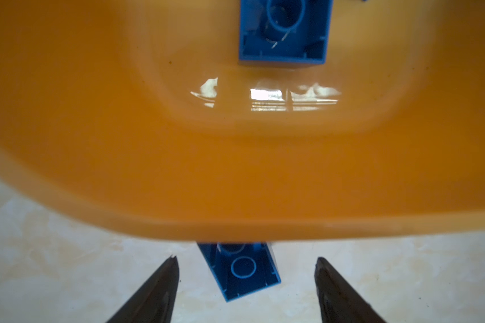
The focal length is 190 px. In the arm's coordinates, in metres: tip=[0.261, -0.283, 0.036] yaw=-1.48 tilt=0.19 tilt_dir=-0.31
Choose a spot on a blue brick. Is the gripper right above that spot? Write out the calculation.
Blue brick: at (243, 281)
Where the gripper would land: (244, 257)
Offset right in the picture ≈ 0.000 m
Offset up in the picture ≈ -0.014 m
Picture right, in the arm's axes = (cos(yaw), sin(yaw)) = (cos(-1.48), sin(-1.48)) = (0.091, -0.996)
Picture up, in the arm's axes = (-sin(yaw), cos(yaw)) = (0.996, 0.091)
Move = offset right × picture right + offset up × picture up = 0.000 × (0.091, -0.996) + (-0.014) × (0.996, 0.091) = (-0.014, -0.001) m
Goal = tip + move = (0.261, -0.283) + (-0.014, -0.001) = (0.247, -0.284) m
Length of the move = √((-0.014)² + (-0.001)²) = 0.014 m
Lined up (within 0.02 m)? 0.014 < 0.02, so yes
